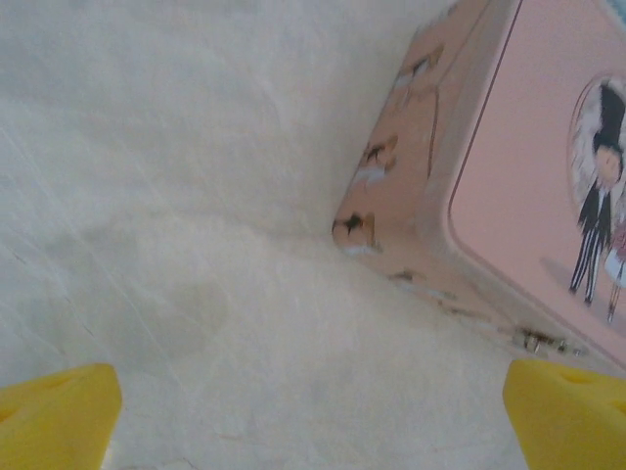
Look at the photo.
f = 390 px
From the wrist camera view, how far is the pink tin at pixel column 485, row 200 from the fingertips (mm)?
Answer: 111 mm
